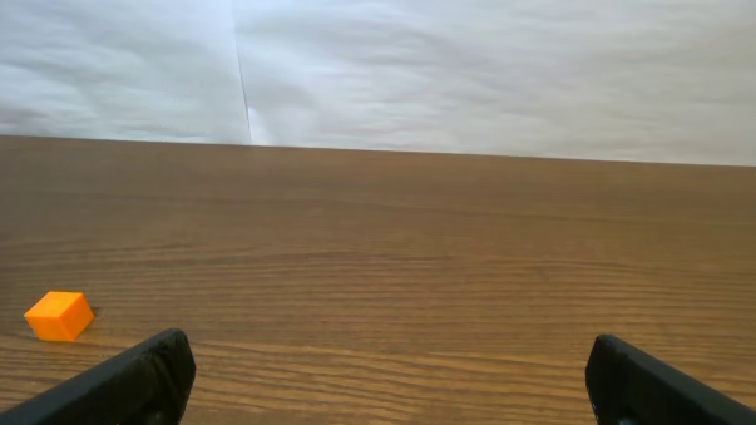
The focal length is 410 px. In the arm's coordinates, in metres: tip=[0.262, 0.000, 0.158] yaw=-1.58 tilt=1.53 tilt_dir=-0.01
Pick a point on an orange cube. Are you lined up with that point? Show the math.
Orange cube: pixel (58, 317)
Where the gripper would land if it went straight down: below the picture
Gap right in the picture ≈ -0.240 m
Gap up in the picture ≈ 0.149 m
Picture right, in the arm's axes = (cos(yaw), sin(yaw)) = (cos(-1.58), sin(-1.58)) = (-0.009, -1.000)
Picture up, in the arm's axes = (-sin(yaw), cos(yaw)) = (1.000, -0.009)
Move = gap right × picture right + gap up × picture up = -0.240 × (-0.009, -1.000) + 0.149 × (1.000, -0.009) = (0.151, 0.239) m
Goal = tip + move = (0.262, 0.000) + (0.151, 0.239) = (0.413, 0.239) m
Distance to move = √(0.151² + 0.239²) = 0.283 m
Lined up (within 0.02 m)? 0.283 ≥ 0.02, so no
